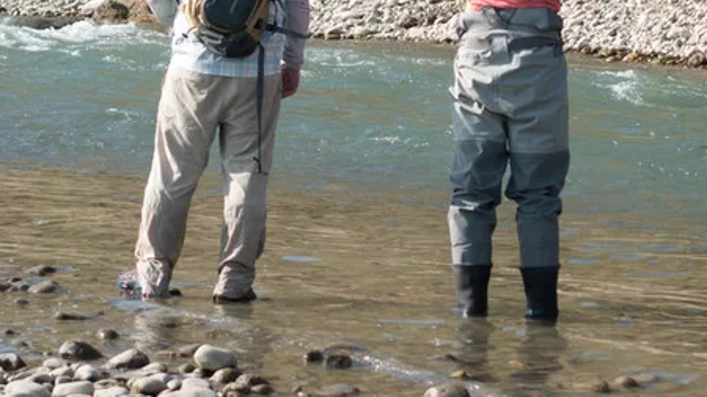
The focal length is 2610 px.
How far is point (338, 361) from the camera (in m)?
7.748
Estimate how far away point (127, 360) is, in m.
7.581
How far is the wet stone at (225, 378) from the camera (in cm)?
732.0
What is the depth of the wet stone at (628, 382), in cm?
746.9
